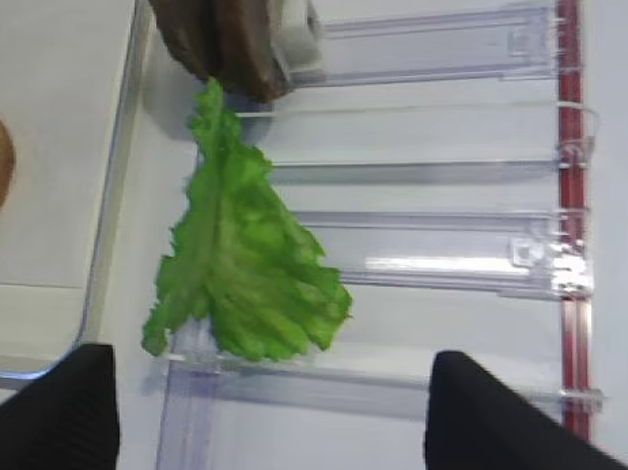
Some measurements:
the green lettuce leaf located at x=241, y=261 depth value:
26.6 centimeters
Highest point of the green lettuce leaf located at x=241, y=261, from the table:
10.4 centimeters
